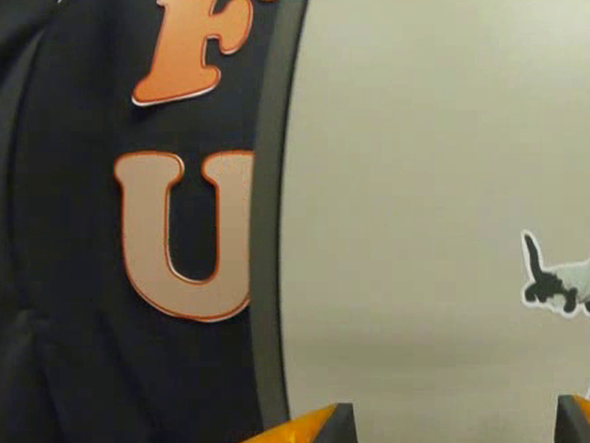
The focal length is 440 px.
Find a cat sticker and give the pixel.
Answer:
(571,279)

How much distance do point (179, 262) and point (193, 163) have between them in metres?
0.186

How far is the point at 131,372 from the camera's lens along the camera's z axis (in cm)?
78.6

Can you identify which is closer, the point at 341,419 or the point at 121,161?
the point at 341,419

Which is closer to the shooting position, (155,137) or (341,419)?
(341,419)

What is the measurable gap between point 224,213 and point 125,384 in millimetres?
481

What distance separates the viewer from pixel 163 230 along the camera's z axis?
0.725 metres

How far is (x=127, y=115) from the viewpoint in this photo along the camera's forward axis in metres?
0.750

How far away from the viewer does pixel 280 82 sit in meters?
0.221

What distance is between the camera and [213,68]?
0.718 meters

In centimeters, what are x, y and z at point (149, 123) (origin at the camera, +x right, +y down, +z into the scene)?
(-27.8, -19.0, 73.6)

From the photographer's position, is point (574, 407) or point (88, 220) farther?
point (88, 220)

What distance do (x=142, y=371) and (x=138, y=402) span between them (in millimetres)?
98

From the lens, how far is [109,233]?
76.5 cm

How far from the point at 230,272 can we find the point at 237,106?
0.306m

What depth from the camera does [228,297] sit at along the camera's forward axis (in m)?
0.700

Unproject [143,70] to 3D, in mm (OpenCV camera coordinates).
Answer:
(-317, -313, 752)

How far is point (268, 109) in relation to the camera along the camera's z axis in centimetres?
22.1
